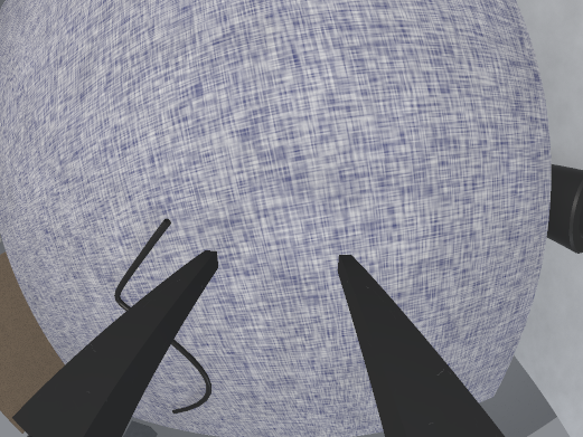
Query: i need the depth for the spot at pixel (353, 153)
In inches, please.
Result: 6.2 in.
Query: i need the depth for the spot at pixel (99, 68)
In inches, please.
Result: 6.0 in.
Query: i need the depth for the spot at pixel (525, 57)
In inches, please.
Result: 4.5 in.
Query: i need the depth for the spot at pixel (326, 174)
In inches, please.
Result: 6.4 in.
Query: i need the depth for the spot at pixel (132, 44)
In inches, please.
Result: 5.7 in.
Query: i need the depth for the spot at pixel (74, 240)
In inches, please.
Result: 7.9 in.
